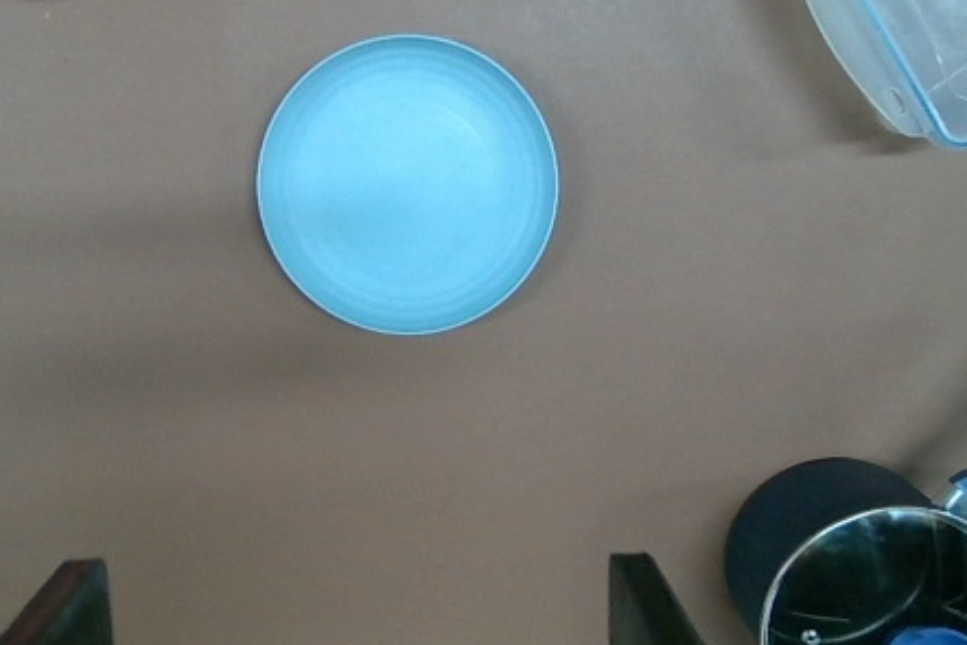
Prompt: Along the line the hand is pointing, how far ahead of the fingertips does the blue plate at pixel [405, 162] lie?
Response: 0.423 m

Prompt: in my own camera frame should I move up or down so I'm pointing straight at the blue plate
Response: Up

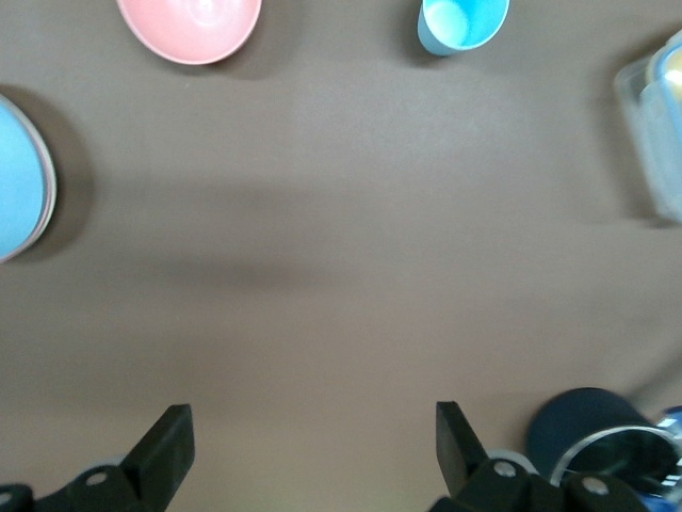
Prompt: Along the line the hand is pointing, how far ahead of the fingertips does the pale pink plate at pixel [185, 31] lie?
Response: 0.295 m

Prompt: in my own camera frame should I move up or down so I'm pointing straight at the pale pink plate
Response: Up

